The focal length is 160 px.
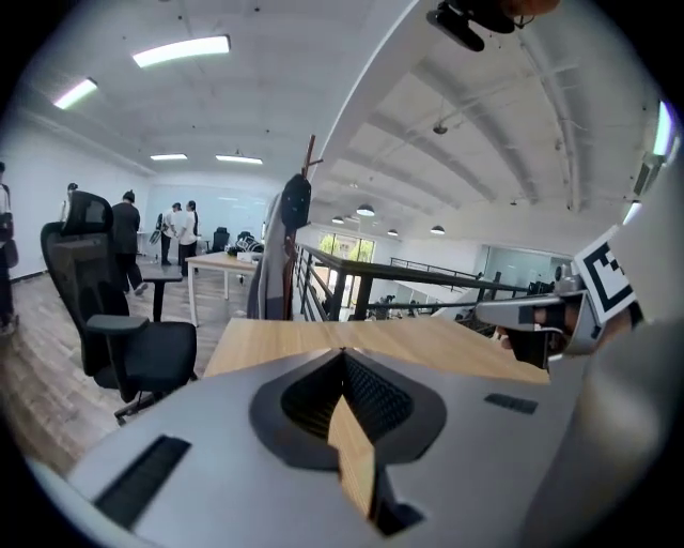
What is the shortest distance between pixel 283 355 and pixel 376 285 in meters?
6.688

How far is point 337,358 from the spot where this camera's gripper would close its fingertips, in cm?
1.8

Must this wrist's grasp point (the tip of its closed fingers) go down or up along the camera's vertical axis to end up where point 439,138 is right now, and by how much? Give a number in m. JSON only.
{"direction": "up", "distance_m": 2.761}

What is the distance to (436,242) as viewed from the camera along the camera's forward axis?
19.127 feet

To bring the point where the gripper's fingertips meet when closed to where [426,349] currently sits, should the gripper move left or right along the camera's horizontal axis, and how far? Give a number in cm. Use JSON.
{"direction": "right", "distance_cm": 32.9}

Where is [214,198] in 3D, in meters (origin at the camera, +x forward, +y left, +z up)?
(3.678, 3.583, 2.050)

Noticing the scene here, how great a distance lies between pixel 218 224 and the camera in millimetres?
3873

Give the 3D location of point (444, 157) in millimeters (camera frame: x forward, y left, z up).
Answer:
(2926, -2439, 2639)

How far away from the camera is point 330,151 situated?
1558 mm

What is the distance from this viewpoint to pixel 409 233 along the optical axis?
666.1 cm

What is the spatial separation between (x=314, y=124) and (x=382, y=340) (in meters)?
4.010

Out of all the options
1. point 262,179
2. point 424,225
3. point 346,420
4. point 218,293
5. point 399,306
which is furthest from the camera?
point 424,225

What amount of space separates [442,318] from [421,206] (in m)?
6.223

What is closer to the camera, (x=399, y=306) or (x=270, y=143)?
(x=399, y=306)

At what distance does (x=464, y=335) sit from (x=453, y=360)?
30.3 cm

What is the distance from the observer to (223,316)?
5.758ft

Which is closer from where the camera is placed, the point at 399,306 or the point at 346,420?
the point at 346,420

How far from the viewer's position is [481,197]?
400.8cm

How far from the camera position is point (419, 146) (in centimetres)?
271.5

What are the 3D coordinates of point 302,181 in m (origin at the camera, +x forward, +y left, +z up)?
(0.748, 0.188, 0.453)

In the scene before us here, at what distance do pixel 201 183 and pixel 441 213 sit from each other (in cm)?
830.5

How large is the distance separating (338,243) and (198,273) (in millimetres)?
5071

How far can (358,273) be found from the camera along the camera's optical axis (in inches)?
32.76

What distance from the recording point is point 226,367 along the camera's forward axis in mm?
313

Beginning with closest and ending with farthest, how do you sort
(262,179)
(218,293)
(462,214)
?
(218,293) < (262,179) < (462,214)

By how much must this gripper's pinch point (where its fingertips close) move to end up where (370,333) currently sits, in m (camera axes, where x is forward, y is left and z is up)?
(0.521, -0.117, -0.207)

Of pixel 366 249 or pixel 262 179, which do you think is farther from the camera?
pixel 366 249
